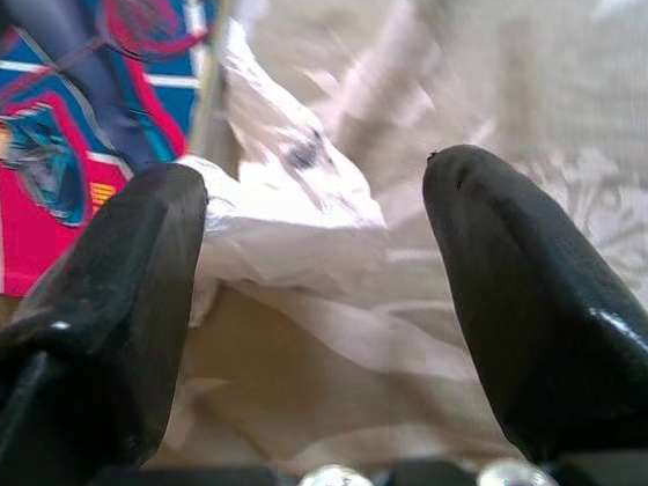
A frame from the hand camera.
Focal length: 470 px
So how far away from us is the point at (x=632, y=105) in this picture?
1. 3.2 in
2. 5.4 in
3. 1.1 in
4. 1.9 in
2

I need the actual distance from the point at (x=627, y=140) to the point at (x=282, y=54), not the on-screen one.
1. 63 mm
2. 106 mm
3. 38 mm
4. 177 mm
2

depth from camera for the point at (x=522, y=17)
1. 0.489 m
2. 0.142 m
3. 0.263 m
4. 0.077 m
2

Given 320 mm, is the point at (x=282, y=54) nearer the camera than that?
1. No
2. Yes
2

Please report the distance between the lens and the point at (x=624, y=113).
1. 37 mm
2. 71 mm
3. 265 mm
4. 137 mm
4

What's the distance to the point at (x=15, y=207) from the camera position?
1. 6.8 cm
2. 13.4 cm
2

